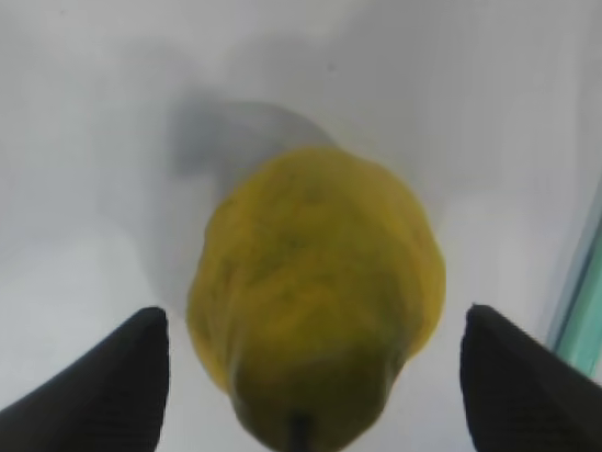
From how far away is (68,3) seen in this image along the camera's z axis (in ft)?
0.53

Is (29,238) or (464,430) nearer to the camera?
(29,238)

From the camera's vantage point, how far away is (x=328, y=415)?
0.340 feet

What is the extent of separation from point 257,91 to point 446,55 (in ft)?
0.22

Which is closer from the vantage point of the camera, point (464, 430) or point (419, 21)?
point (419, 21)

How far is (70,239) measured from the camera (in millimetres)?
174

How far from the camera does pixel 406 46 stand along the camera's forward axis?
0.599 feet

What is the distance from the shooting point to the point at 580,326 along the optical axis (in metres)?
0.20

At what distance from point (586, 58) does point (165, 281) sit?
0.556ft

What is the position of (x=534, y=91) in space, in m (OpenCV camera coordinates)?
(0.084, -0.049, 0.193)

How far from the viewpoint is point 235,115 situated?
177mm

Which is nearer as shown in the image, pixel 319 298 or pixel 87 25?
pixel 319 298

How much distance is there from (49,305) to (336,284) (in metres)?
0.11

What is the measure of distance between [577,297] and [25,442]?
0.646 ft

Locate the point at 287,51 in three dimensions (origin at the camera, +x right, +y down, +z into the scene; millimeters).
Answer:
(-4, -58, 176)

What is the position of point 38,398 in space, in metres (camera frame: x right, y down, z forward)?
(-0.039, 0.026, 0.084)

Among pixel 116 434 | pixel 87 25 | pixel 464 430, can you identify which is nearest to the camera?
pixel 116 434

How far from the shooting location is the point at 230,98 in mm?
175

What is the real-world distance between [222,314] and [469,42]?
0.13 metres

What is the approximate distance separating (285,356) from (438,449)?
5.20 inches

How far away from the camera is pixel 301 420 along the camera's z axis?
0.10 meters

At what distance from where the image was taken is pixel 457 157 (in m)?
0.19

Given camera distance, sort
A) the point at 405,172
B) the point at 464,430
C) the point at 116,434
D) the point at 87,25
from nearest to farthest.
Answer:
the point at 116,434 < the point at 87,25 < the point at 405,172 < the point at 464,430
